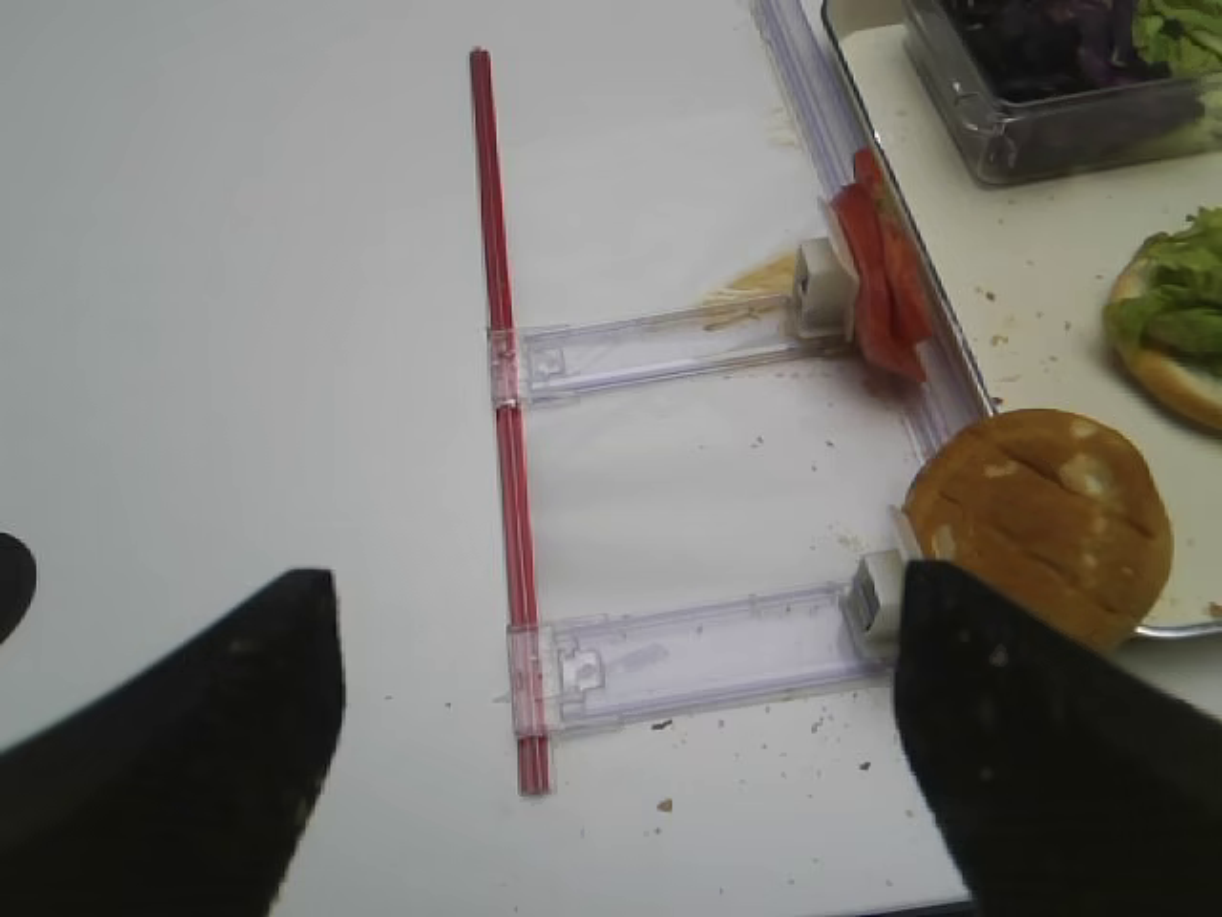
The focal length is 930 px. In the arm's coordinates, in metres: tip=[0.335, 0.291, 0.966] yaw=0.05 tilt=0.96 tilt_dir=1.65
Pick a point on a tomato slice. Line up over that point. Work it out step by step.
Tomato slice: pixel (884, 352)
Going straight down, the gripper lands at: (646, 870)
Gap right in the picture ≈ 0.098 m
Gap up in the picture ≈ 0.173 m
Picture right, in the arm's axes = (cos(yaw), sin(yaw)) = (cos(0.05), sin(0.05)) = (0.999, 0.050)
Picture up, in the arm's axes = (-sin(yaw), cos(yaw)) = (-0.050, 0.999)
Move = gap right × picture right + gap up × picture up = 0.098 × (0.999, 0.050) + 0.173 × (-0.050, 0.999) = (0.089, 0.178) m
Target = tip + move = (0.335, 0.291) + (0.089, 0.178) = (0.424, 0.469) m
Length of the move = √(0.089² + 0.178²) = 0.199 m
Lined up before moving (within 0.02 m)? 0.199 ≥ 0.02, so no
